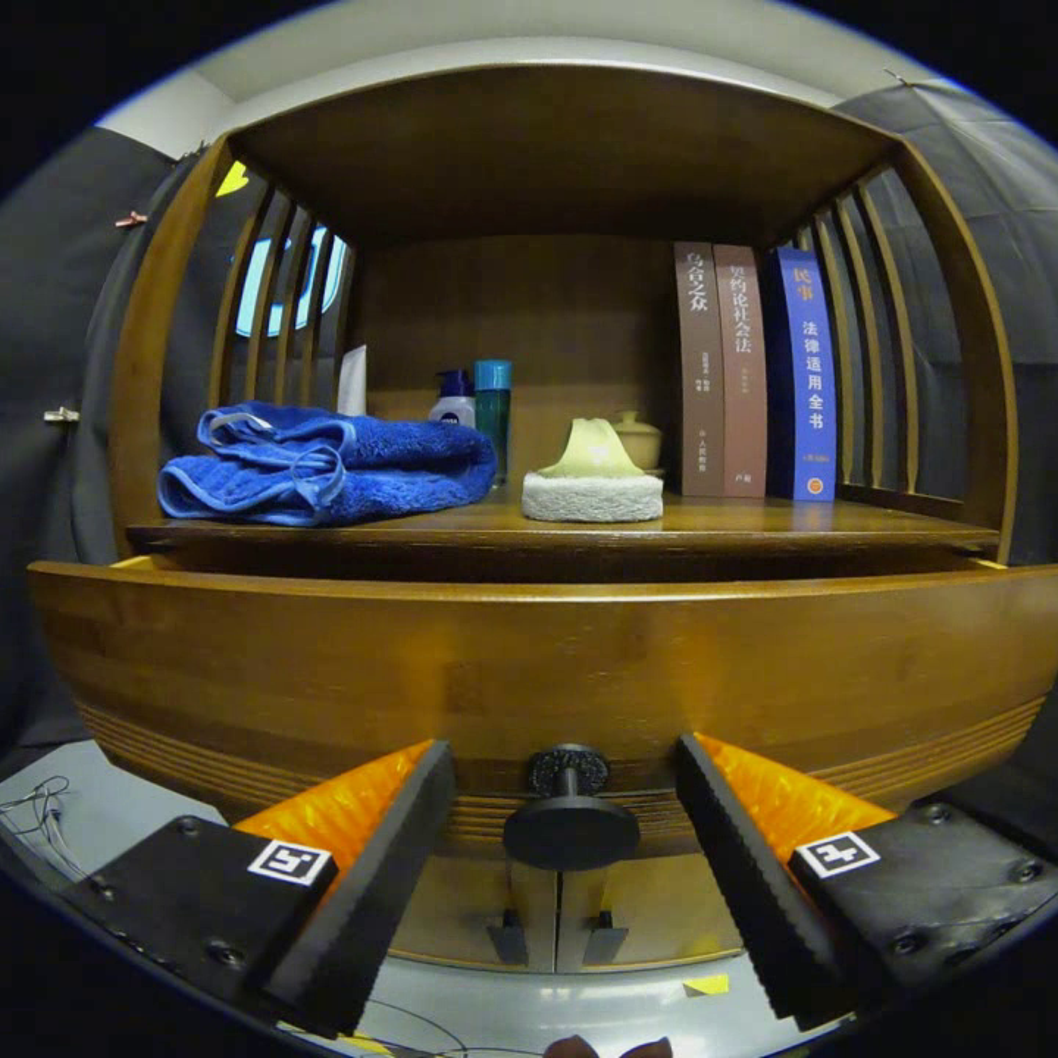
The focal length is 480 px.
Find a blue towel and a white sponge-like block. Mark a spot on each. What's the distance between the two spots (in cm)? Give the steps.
Blue towel: at (307, 465), depth ~ 22.4 cm
White sponge-like block: at (556, 497), depth ~ 23.1 cm
Offset across the image ~ 13.2 cm
Depth offset = 23.1 - 22.4 = 0.7 cm
Straight-line distance = sqrt(offset across the image**2 + depth offset**2) = sqrt(13.2**2 + 0.7**2) = 13.2 cm
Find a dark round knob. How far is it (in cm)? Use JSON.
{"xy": [569, 832], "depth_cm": 10.8}
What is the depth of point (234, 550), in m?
0.21
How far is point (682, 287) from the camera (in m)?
0.35
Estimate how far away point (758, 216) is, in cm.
38.8
